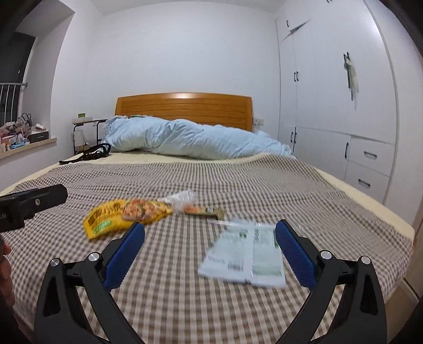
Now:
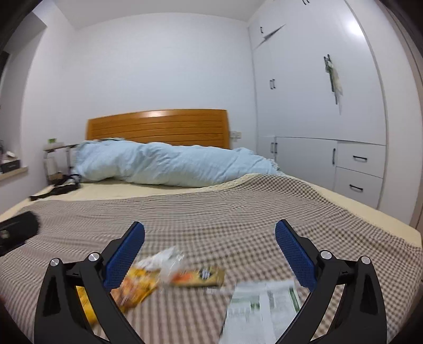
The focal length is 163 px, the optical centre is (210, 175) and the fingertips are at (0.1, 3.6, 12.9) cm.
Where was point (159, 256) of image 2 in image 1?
[176, 195]
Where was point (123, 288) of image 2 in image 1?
[146, 209]
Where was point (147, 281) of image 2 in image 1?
[165, 208]
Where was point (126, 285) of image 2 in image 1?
[148, 207]
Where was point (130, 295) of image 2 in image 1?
[150, 213]
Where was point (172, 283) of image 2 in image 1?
[183, 211]
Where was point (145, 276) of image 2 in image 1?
[163, 205]
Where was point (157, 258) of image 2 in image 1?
[174, 196]
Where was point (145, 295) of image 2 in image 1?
[161, 216]
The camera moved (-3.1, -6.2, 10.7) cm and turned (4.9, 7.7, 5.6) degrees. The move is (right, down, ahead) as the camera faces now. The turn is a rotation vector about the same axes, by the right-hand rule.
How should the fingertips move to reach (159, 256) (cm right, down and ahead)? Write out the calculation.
Same point in image 1: (176, 195)
Lens distortion: too large to triangulate
Depth ≈ 26.8 cm
Right of the camera ≈ -9.6 cm
Down from the camera ≈ 15.1 cm
Offset = (right, down, depth) - fingertips = (-9.6, 15.1, 26.8) - (0.1, 3.6, 12.9) = (-9.7, 11.5, 13.9) cm
Between the fingers? no
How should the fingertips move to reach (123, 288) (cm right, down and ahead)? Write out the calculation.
Same point in image 1: (146, 209)
Lens distortion: too large to triangulate
Depth ≈ 17.7 cm
Right of the camera ≈ -13.2 cm
Down from the camera ≈ 17.3 cm
Offset = (right, down, depth) - fingertips = (-13.2, 17.3, 17.7) - (0.1, 3.6, 12.9) = (-13.3, 13.7, 4.8) cm
Between the fingers? no
